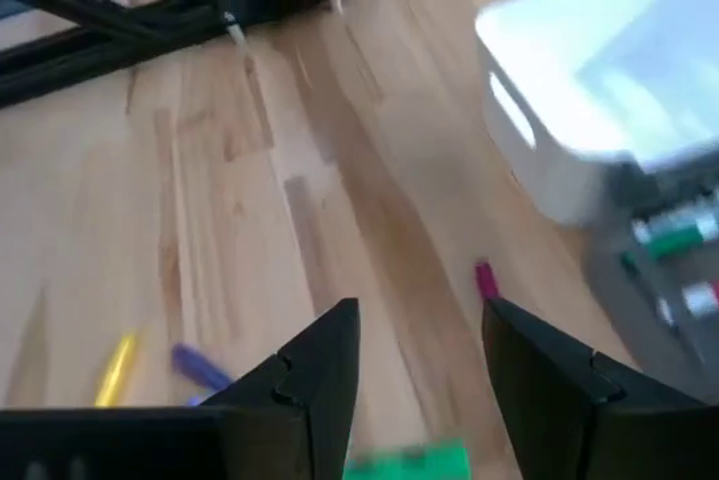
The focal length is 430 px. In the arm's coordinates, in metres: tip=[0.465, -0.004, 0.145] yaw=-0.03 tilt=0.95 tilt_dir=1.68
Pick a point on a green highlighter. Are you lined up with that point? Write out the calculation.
Green highlighter: at (432, 462)
Spot straight below the gripper: (458, 425)
Offset right in the picture ≈ -0.014 m
Offset up in the picture ≈ -0.019 m
Picture right, in the arm's axes = (cos(yaw), sin(yaw)) = (cos(-0.03), sin(-0.03)) = (1.000, -0.030)
Picture up, in the arm's axes = (-sin(yaw), cos(yaw)) = (0.030, 1.000)
Move = offset right · picture right + offset up · picture up = -0.014 · (1.000, -0.030) + (-0.019) · (0.030, 1.000) = (-0.015, -0.019) m
Goal = tip + move = (0.465, -0.004) + (-0.015, -0.019) = (0.450, -0.023) m
Distance to move = √((-0.015)² + (-0.019)²) = 0.024 m
Lined up (within 0.02 m)? 0.024 ≥ 0.02, so no
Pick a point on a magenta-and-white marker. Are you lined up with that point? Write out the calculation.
Magenta-and-white marker: at (710, 295)
Spot straight below the gripper: (458, 425)
Offset right in the picture ≈ 0.145 m
Offset up in the picture ≈ 0.060 m
Picture right, in the arm's axes = (cos(yaw), sin(yaw)) = (cos(-0.03), sin(-0.03)) = (1.000, -0.030)
Picture up, in the arm's axes = (-sin(yaw), cos(yaw)) = (0.030, 1.000)
Move = offset right · picture right + offset up · picture up = 0.145 · (1.000, -0.030) + 0.060 · (0.030, 1.000) = (0.147, 0.056) m
Goal = tip + move = (0.465, -0.004) + (0.147, 0.056) = (0.612, 0.052) m
Distance to move = √(0.147² + 0.056²) = 0.157 m
Lined up (within 0.02 m)? 0.157 ≥ 0.02, so no
